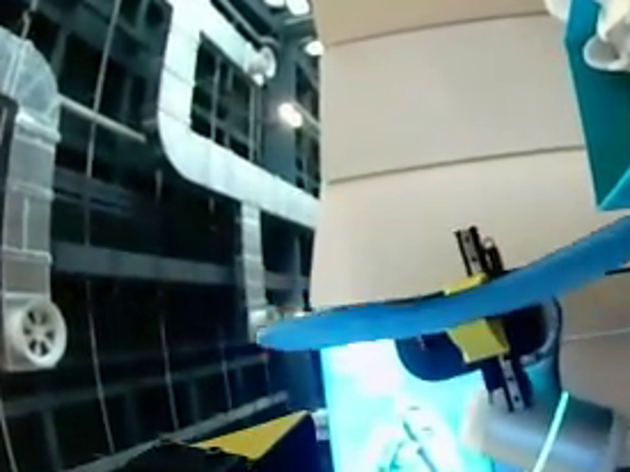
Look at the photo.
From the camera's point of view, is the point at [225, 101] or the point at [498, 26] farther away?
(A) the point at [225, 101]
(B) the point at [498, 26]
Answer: (A) the point at [225, 101]
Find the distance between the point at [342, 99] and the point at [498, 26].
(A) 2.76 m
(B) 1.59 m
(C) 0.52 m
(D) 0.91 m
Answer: (D) 0.91 m
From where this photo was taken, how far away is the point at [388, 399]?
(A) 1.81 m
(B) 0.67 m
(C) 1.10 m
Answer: (A) 1.81 m
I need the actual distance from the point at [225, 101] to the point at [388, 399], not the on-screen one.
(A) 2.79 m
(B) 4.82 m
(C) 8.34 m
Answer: (B) 4.82 m
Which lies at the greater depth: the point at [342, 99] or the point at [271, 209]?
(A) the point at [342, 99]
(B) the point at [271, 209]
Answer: (B) the point at [271, 209]
